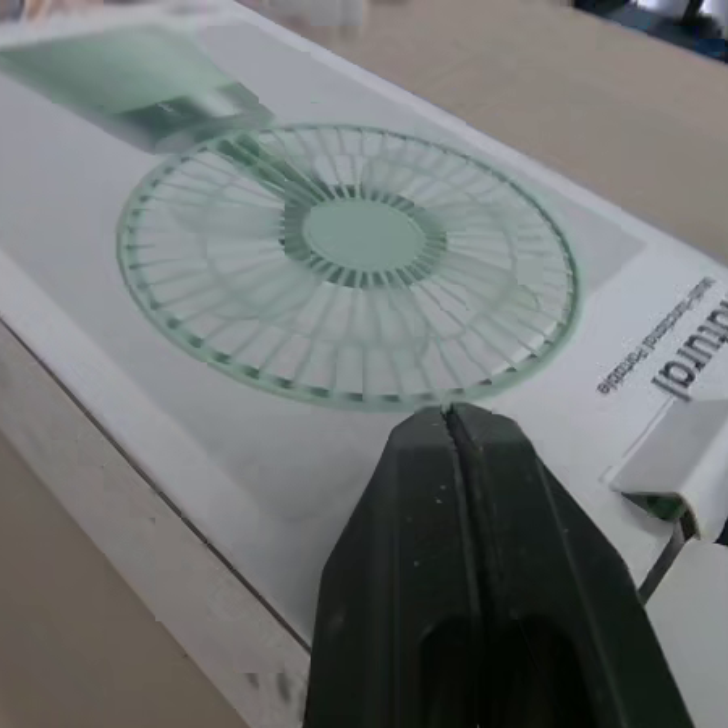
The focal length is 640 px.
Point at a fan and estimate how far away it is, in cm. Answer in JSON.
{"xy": [343, 266], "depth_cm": 14.3}
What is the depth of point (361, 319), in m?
0.131
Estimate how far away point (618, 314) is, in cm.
15.1
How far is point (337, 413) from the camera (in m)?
0.114
